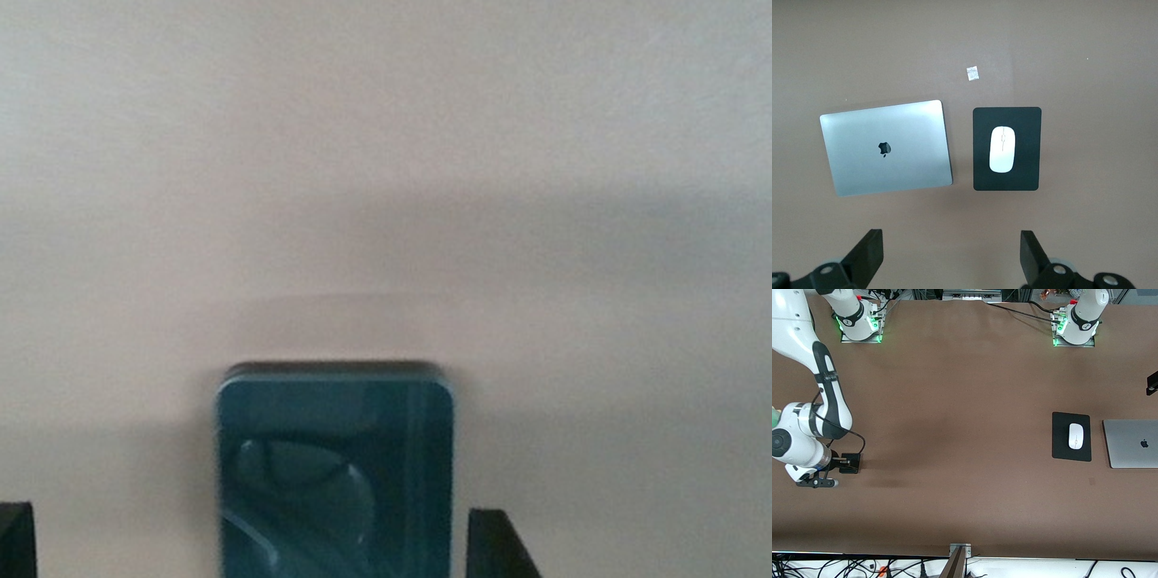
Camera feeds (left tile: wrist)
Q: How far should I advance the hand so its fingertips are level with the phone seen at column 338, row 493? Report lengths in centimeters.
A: 6.4
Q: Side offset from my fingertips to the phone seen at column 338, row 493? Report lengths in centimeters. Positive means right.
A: +2.1
